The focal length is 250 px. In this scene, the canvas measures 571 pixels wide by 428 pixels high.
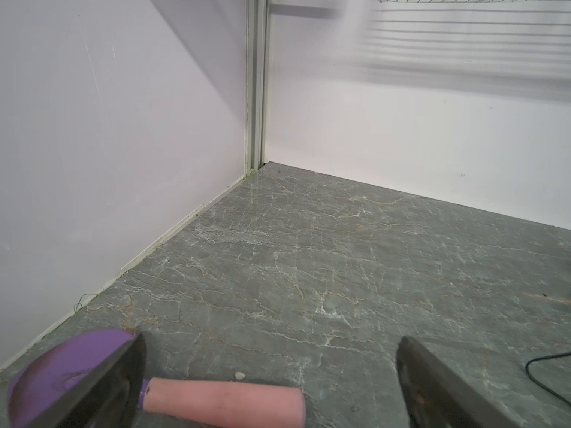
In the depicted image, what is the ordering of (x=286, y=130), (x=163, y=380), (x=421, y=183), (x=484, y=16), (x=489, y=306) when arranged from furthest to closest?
(x=286, y=130) > (x=421, y=183) > (x=484, y=16) > (x=489, y=306) > (x=163, y=380)

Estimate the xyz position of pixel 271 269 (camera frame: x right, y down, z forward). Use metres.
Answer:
(-0.017, 0.060, 0.293)

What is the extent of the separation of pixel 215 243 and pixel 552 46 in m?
0.52

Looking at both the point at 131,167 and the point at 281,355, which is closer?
the point at 281,355

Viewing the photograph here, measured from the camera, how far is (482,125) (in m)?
0.43

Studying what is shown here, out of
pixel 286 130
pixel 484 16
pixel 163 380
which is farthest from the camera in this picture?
pixel 286 130

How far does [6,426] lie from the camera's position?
152mm

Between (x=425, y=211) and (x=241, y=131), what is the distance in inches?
14.53

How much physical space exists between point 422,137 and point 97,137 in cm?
49.3

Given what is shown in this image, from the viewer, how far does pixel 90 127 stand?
0.812 ft

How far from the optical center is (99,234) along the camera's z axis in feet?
0.92

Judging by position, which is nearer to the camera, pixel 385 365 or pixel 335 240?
pixel 385 365

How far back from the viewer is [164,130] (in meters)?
0.34

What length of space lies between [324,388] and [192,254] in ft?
0.63

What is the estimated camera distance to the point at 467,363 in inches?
8.96

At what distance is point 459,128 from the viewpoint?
1.465 feet

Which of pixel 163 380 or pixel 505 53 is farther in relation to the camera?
pixel 505 53

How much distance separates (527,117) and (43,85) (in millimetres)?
615

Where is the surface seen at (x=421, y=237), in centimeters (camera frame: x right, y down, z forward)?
(18.9, 3.0, 37.5)

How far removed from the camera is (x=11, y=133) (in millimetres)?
190

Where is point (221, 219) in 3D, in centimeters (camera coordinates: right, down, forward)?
(-9.4, 0.8, 36.4)

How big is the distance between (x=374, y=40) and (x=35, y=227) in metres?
0.52

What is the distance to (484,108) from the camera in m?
0.43
